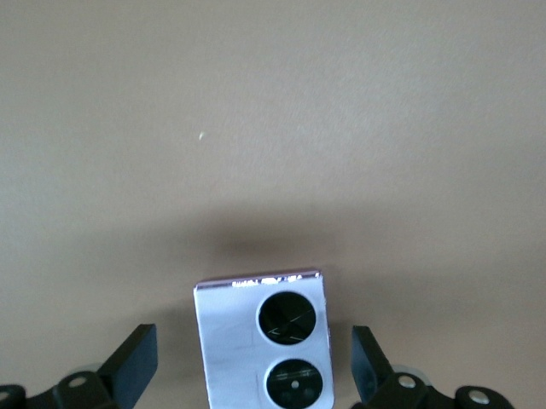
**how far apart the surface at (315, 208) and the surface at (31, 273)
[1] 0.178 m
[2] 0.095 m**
1

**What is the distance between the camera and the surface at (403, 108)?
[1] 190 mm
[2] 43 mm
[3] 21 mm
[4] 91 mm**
1

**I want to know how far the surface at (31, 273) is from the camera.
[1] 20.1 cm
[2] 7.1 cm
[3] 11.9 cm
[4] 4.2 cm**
1

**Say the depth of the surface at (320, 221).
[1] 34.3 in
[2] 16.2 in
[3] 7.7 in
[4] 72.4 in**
3

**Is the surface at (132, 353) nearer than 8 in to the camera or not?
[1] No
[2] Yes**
2

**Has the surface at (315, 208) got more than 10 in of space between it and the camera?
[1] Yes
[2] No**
2

